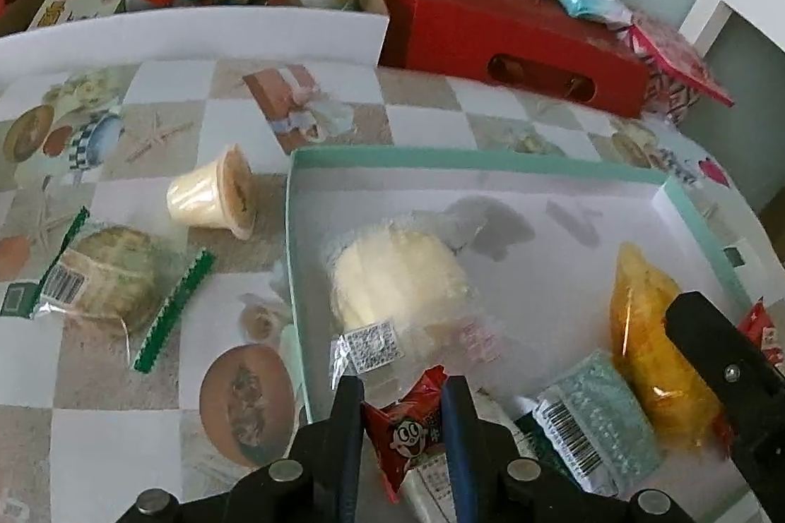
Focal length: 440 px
**With the gripper fingers opening to 1.4 inches, is the pale bun too wide to fit between them?**
yep

**Toward the cup @ (213,200), how far does the pale bun @ (397,281) need to go in each camera direction: left/right, up/down, forward/back? I need it in inches. A rough figure will do.**
left by 3, up by 1 and forward by 1

**Which way, up or down in the image, would the small red packet have to slide to end up at the pale bun?**
up

**The small red packet stays where it is. Does the cup need to be moved left or right to reach it?**
right

**The small red packet remains still. In the picture, must the wrapped cake travel down or up to get to it?**
down

**Looking at the picture, would you say the wrapped cake is left or right of the pale bun?**
left

**Is the cup farther from the camera or closer to it than the small red packet?**
farther

